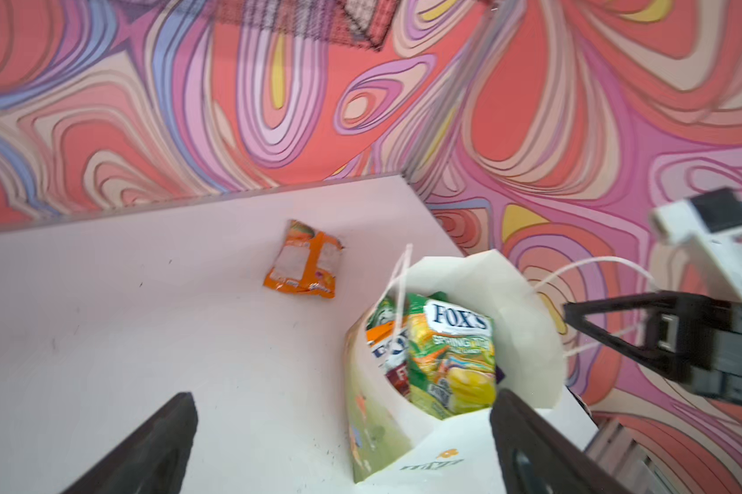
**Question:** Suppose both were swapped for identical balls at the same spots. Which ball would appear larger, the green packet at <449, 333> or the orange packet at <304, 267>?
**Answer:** the green packet

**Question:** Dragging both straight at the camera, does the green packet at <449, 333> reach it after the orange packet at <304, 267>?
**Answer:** no

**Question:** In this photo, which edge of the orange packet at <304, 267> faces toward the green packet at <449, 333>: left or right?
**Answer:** right

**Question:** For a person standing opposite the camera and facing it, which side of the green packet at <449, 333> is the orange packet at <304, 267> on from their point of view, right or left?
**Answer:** right

